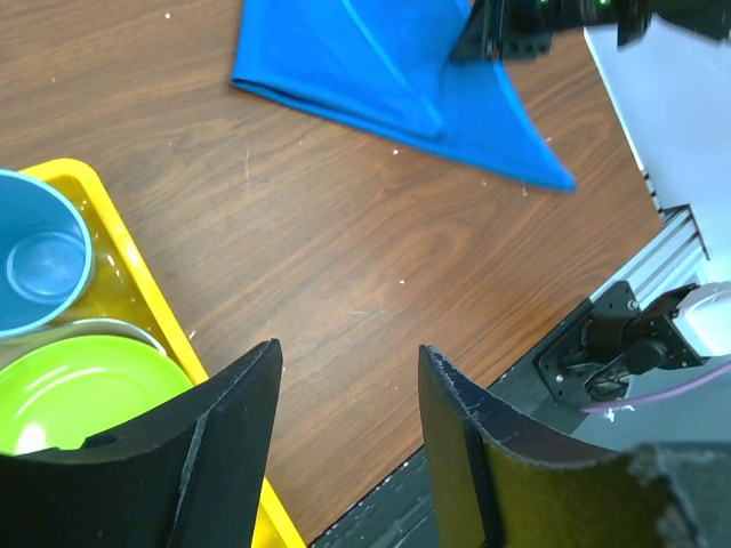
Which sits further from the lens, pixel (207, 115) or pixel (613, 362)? Pixel (613, 362)
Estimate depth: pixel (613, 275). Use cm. 62.1 centimetres
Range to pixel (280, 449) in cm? 41.4 centimetres
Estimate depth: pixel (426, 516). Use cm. 47.0 centimetres
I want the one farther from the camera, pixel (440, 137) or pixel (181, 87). Pixel (440, 137)
